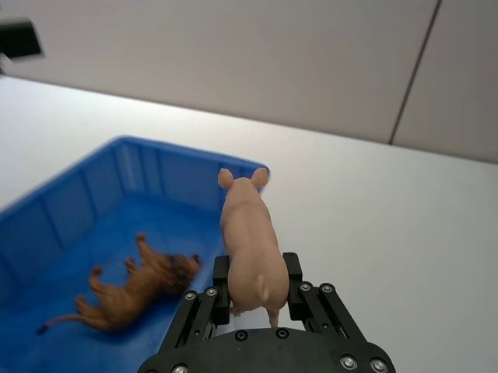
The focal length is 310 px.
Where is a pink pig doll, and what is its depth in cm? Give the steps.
Position in the image: (250, 233)
Edge pixels: (226, 250), (278, 244)
Apparent size = sqrt((278 - 226)^2 + (250 - 244)^2) = 52 px
Actual size: about 2.7 cm
Depth = focal length * actual size / apparent size = 310 * 2.7 / 52 = 16.1 cm
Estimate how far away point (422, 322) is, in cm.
25.9
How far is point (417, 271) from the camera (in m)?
0.305
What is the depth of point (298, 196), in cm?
39.4
